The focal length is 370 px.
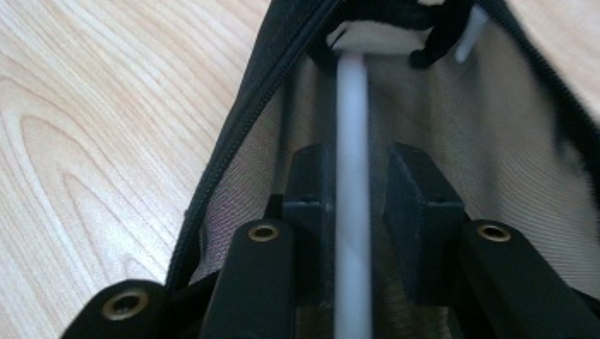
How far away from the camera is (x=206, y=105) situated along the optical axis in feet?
0.57

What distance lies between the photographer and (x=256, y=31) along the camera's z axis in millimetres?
183

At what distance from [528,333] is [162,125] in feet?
0.53

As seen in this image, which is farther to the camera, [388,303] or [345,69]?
[345,69]

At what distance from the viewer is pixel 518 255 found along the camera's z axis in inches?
2.47

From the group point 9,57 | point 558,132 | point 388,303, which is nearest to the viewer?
point 388,303

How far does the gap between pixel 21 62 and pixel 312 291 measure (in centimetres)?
19.8

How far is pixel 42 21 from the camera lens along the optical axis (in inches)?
7.81

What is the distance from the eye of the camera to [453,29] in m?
0.14

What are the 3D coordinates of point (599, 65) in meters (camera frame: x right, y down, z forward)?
(0.136, -0.047, 0.160)

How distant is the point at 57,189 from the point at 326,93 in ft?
0.41

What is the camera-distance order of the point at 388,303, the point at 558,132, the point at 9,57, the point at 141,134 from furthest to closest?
the point at 9,57, the point at 141,134, the point at 558,132, the point at 388,303

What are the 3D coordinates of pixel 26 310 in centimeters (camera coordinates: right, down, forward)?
(-10.7, 5.6, 15.3)

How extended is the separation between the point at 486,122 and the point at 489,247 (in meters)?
0.11

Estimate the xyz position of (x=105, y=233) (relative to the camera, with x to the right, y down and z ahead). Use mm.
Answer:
(-81, 27, 160)

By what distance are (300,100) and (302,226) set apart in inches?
3.76

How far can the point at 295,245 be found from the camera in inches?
2.82

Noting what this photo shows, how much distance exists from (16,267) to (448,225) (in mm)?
172

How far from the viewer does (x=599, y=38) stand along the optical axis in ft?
0.54

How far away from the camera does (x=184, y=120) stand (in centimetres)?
17.2

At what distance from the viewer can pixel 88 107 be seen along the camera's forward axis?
0.18m

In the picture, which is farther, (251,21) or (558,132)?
(251,21)

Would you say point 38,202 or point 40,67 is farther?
point 40,67
